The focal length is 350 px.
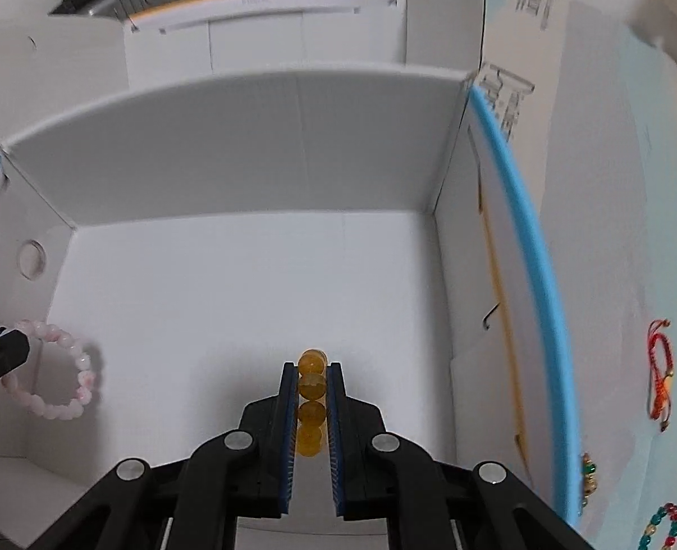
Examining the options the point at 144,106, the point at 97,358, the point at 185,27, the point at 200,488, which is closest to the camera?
the point at 200,488

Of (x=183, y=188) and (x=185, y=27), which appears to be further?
(x=185, y=27)

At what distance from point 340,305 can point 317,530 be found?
0.473ft

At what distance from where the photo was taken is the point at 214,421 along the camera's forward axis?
0.19 m

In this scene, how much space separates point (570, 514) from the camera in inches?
2.67

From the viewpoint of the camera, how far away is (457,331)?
0.651 feet

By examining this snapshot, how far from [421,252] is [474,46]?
144 millimetres

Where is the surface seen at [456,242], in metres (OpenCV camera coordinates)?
(0.072, -0.020, 0.203)

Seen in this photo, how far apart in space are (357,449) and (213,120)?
18.7 cm

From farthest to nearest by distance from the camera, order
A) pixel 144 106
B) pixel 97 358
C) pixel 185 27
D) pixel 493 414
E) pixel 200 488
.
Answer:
pixel 185 27 > pixel 97 358 > pixel 144 106 > pixel 493 414 > pixel 200 488

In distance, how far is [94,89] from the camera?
26.8 centimetres

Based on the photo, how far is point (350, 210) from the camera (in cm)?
25.8

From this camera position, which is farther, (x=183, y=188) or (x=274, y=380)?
(x=183, y=188)

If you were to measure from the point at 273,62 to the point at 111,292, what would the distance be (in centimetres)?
30.2

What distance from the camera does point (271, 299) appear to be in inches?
8.95

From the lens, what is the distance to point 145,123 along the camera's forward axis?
0.17m

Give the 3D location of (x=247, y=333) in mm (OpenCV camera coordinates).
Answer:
(-59, 38, 217)

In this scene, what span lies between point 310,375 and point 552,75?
21.71 inches

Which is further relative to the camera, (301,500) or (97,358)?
(97,358)

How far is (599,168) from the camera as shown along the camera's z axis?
0.964 ft

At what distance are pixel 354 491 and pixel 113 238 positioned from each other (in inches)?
11.31

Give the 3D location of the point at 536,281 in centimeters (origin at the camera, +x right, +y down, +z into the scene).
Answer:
(6.9, 0.2, 10.6)

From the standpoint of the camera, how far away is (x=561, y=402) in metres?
0.09
